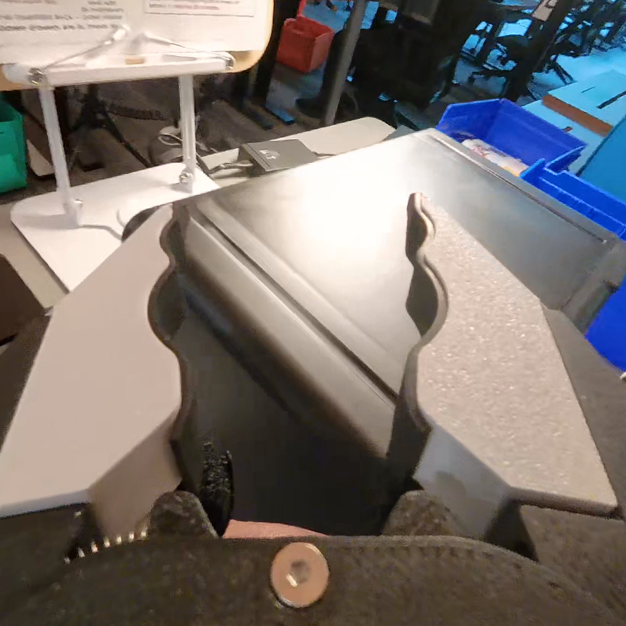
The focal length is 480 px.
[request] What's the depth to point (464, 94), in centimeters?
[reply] It's roughly 373.0 centimeters from the lens.
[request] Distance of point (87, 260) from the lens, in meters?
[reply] 0.439 meters or so.
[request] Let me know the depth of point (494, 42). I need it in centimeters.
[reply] 407.1 centimeters from the camera.
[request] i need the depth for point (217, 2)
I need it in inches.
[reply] That's 16.7 inches.
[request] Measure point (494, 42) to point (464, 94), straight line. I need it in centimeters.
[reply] Looks like 84.7 centimeters.
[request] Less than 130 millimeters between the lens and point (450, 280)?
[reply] yes
